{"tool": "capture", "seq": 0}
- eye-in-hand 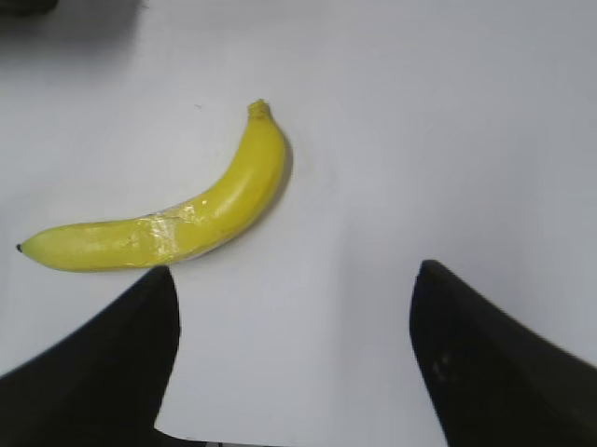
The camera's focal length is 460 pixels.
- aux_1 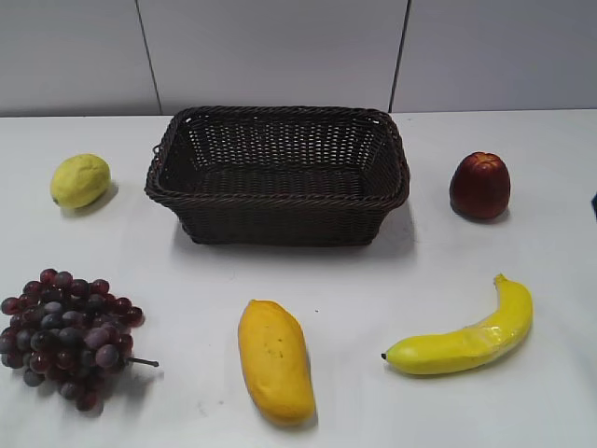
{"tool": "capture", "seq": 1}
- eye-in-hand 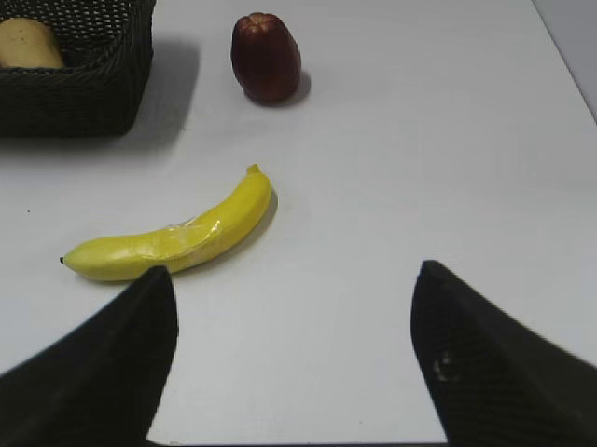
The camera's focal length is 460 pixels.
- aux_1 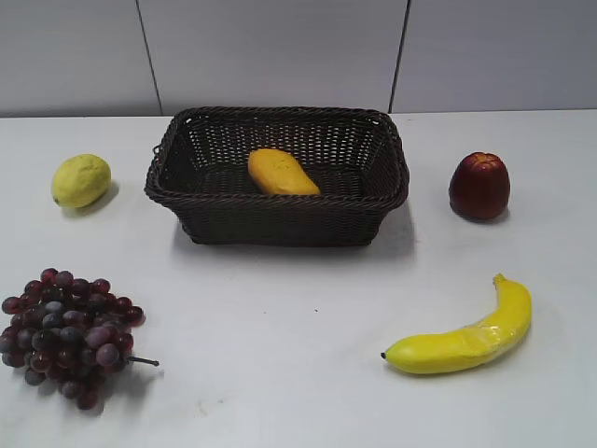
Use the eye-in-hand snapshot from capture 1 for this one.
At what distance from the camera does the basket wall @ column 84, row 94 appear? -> around 405 mm
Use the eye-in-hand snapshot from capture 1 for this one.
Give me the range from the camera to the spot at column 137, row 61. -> around 444 mm
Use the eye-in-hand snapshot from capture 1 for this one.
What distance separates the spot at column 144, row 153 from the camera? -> around 460 mm
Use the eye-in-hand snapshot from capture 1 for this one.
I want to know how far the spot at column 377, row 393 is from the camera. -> around 317 mm
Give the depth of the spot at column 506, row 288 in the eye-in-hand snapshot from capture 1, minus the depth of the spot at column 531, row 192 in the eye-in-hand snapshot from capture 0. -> 60 mm
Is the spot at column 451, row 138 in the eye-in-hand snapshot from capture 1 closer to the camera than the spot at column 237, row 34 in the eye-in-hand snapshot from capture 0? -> no
